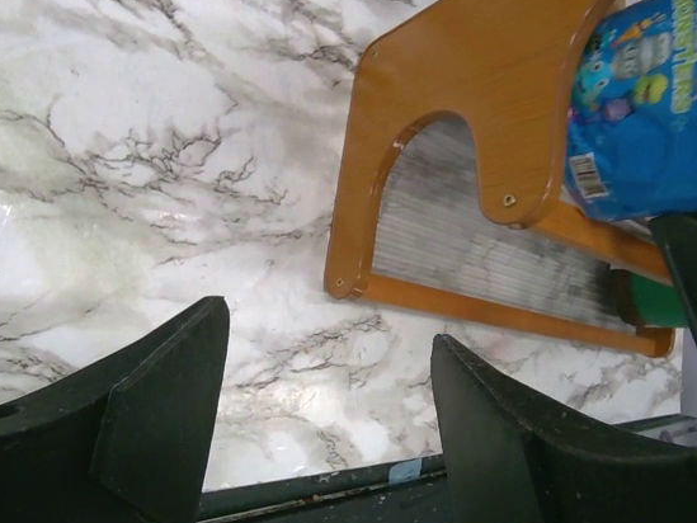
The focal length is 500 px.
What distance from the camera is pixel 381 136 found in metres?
0.34

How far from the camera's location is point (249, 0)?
33.3cm

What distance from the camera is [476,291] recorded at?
17.97 inches

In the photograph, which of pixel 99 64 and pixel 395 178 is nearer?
pixel 99 64

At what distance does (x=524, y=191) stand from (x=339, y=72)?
0.645ft

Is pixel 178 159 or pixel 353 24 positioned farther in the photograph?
pixel 353 24

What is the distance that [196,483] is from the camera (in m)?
0.12

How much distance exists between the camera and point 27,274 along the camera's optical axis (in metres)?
0.26

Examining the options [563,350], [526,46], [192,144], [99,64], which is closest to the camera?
[526,46]

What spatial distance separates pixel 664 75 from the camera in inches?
8.13

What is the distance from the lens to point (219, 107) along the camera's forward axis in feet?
1.05

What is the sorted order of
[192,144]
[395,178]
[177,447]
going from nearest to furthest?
[177,447]
[192,144]
[395,178]

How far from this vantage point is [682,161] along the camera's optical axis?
211 mm

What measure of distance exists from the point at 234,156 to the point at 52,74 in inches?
4.22

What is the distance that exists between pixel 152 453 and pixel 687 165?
22.9 centimetres

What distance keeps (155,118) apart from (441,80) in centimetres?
17.1

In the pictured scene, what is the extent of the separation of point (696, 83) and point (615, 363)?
19.20 inches

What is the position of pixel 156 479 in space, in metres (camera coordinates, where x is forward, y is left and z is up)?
(0.094, 0.037, -0.043)

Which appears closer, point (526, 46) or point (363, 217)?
point (526, 46)

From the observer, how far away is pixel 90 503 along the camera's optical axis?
2.79 inches

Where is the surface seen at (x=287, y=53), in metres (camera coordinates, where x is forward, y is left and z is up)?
(0.349, 0.042, 0.144)

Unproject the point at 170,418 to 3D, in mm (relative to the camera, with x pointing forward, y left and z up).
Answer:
(102, 37, -33)

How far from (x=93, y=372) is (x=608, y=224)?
27.5 cm
